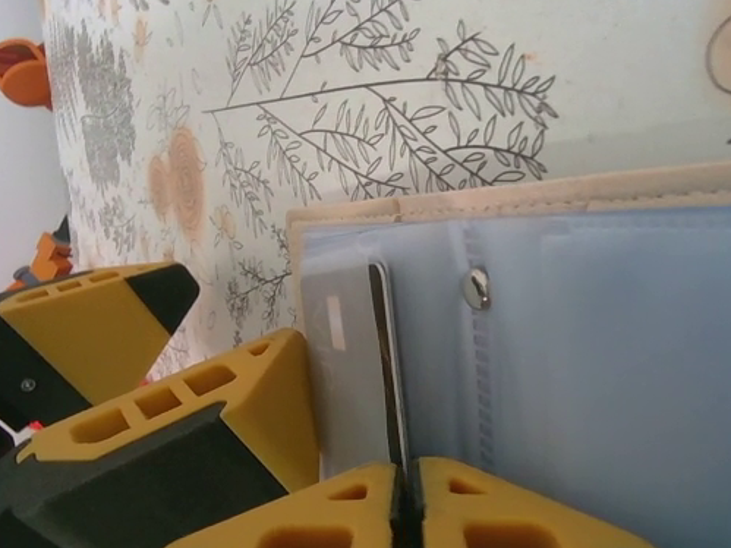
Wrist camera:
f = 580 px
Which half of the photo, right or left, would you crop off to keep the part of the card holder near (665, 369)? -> Left.
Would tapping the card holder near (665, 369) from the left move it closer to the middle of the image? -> No.
